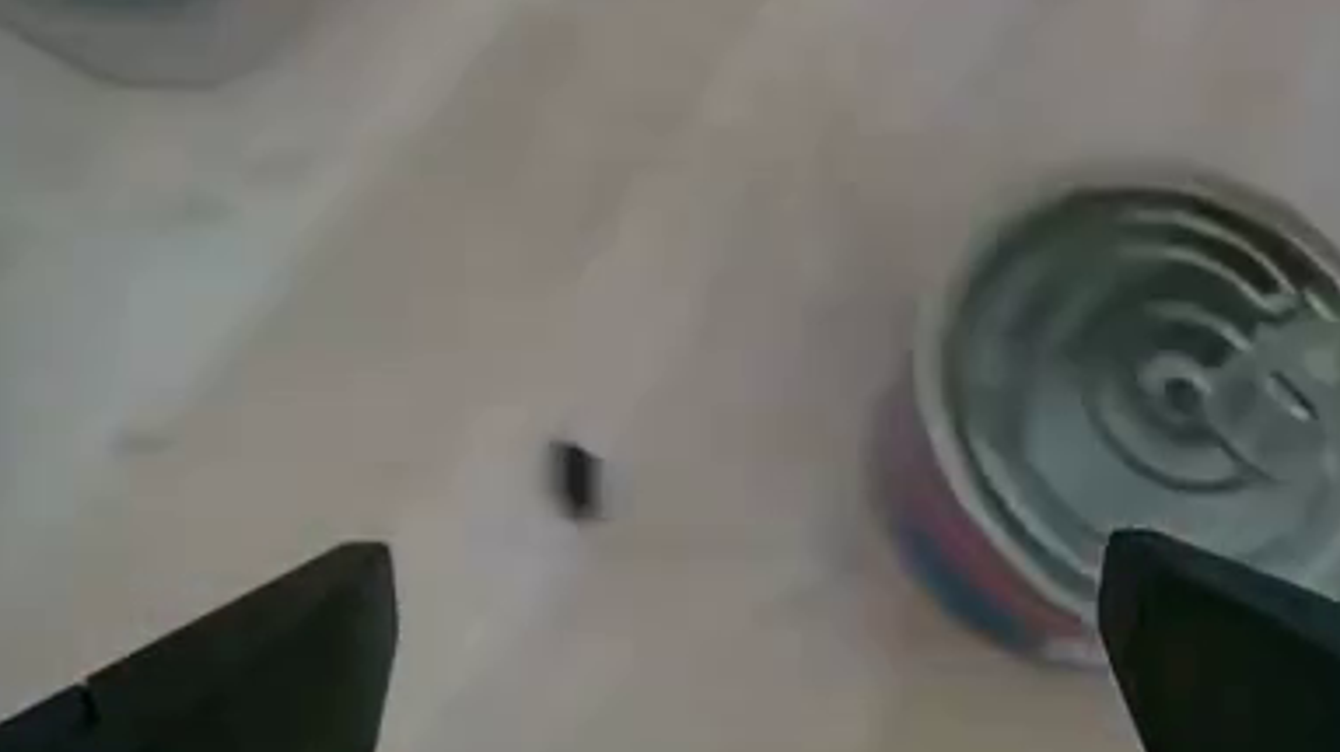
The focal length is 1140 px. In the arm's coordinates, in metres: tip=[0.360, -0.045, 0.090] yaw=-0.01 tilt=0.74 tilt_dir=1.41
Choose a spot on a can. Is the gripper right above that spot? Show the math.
Can: at (1177, 417)
Where the gripper would land: (627, 691)
Gap right in the picture ≈ 0.084 m
Gap up in the picture ≈ 0.039 m
Picture right, in the arm's axes = (cos(yaw), sin(yaw)) = (cos(-0.01), sin(-0.01)) = (1.000, -0.010)
Picture up, in the arm's axes = (-sin(yaw), cos(yaw)) = (0.010, 1.000)
Move = gap right × picture right + gap up × picture up = 0.084 × (1.000, -0.010) + 0.039 × (0.010, 1.000) = (0.084, 0.038) m
Goal = tip + move = (0.360, -0.045) + (0.084, 0.038) = (0.444, -0.007) m
Length of the move = √(0.084² + 0.038²) = 0.092 m
Lined up (within 0.02 m)? 0.092 ≥ 0.02, so no
